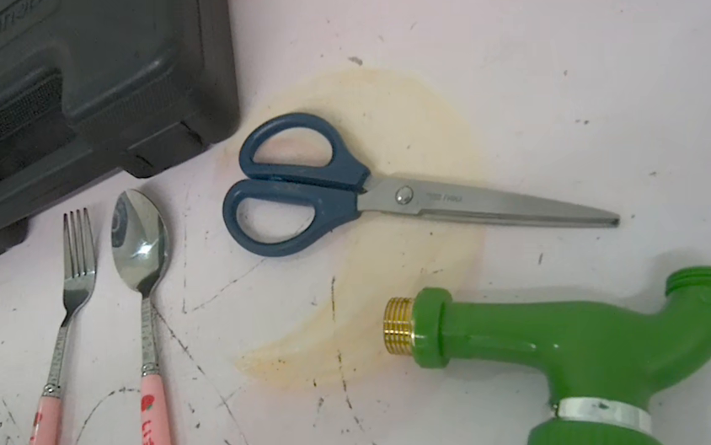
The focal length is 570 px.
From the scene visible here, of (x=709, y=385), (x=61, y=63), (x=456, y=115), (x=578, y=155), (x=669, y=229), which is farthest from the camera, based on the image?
(x=61, y=63)

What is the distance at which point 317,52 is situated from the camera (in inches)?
12.13

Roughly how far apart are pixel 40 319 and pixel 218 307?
0.125 m

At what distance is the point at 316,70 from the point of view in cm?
30.3

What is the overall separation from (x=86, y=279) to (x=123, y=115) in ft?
0.302

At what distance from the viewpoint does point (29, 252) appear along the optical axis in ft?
1.095

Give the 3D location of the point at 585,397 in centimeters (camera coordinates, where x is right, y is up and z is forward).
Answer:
(6.6, -4.9, 16.9)

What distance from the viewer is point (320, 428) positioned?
22.0 centimetres

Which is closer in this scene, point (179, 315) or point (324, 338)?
point (324, 338)

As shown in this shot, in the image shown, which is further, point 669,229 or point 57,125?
point 57,125

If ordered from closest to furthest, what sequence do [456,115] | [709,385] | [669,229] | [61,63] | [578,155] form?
[709,385]
[669,229]
[578,155]
[456,115]
[61,63]

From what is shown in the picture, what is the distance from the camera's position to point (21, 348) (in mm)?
303

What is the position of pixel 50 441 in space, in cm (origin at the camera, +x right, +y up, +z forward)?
(-15.4, -10.2, 26.0)

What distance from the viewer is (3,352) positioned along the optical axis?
30.7cm

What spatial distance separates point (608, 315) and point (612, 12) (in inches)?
5.06

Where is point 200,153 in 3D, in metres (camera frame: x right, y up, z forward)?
(-0.086, 0.034, 0.310)

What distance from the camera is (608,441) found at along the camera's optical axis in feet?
0.511

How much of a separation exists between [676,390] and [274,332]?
15.0 centimetres

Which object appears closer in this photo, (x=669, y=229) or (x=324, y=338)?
(x=669, y=229)

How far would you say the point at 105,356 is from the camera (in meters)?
0.277

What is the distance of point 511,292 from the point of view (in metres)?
0.216

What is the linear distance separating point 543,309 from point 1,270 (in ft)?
1.057

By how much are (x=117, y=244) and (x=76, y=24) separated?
0.349 feet
